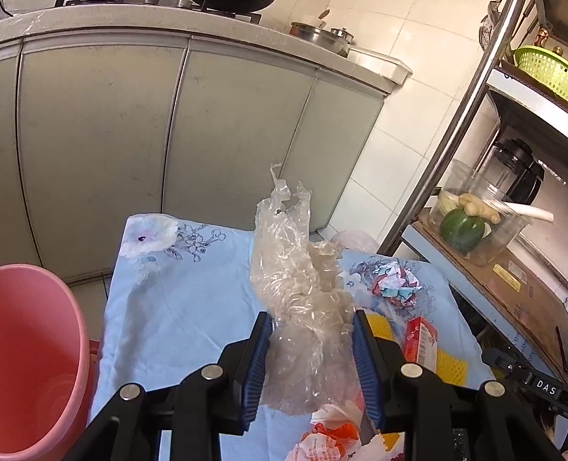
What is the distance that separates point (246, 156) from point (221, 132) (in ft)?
0.41

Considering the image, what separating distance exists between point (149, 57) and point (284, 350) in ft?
2.09

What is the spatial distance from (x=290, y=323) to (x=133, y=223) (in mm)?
320

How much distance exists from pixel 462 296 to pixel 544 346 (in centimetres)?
22.4

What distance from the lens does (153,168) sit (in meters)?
0.66

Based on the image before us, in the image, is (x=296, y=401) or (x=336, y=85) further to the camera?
(x=336, y=85)

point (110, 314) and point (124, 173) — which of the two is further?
point (124, 173)

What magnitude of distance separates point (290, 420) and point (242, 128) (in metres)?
0.71

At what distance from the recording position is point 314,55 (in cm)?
68.2

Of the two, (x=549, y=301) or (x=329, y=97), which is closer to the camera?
(x=549, y=301)

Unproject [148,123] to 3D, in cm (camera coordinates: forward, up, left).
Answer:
(57.7, 25.4, 32.5)

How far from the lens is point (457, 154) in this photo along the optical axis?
2.622 feet

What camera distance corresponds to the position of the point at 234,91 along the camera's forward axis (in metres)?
0.66

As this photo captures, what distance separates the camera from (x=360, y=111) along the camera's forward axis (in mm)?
952

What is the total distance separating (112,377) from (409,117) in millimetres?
1099

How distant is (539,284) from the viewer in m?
0.55

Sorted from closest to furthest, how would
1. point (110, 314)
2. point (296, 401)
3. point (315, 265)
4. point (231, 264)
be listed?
point (296, 401)
point (315, 265)
point (110, 314)
point (231, 264)

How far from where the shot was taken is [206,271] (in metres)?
0.33

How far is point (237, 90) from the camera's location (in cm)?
65.6

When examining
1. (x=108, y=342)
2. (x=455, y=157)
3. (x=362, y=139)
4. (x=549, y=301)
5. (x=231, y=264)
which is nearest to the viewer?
(x=108, y=342)

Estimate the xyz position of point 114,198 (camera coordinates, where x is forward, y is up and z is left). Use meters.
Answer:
(0.635, 0.089, 0.444)

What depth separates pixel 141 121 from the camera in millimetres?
562

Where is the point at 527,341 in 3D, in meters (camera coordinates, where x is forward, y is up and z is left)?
(0.364, -0.214, -0.474)
